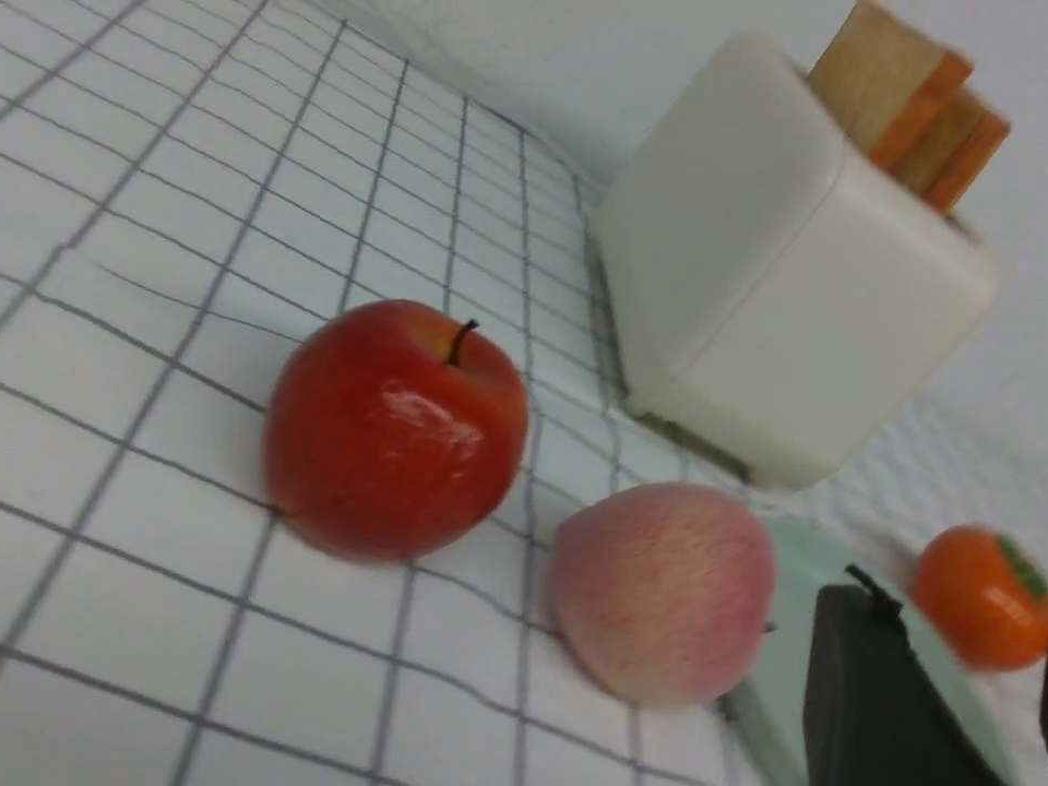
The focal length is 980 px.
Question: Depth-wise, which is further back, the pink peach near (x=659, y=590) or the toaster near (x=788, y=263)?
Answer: toaster

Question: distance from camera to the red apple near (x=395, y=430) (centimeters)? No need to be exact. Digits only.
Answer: 27

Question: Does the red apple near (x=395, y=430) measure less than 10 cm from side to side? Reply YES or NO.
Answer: YES.

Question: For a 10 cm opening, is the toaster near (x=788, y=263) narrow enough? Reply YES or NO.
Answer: NO.

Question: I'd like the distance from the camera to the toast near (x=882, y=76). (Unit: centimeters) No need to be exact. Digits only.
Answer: 49

